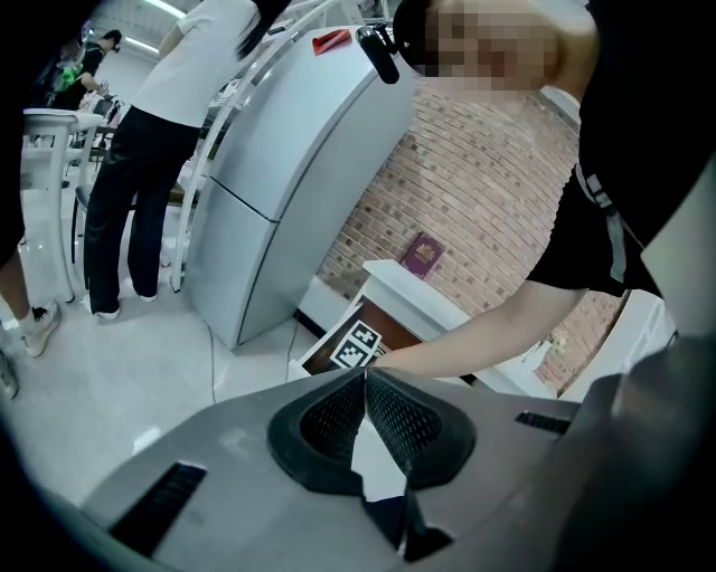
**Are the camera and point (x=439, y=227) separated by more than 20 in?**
Yes

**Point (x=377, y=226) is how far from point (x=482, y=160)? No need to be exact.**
74 cm

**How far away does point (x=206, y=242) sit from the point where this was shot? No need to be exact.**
57 cm

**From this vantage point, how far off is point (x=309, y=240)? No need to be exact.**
75 cm

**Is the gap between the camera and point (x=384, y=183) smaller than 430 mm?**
No

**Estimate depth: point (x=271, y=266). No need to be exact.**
62 cm

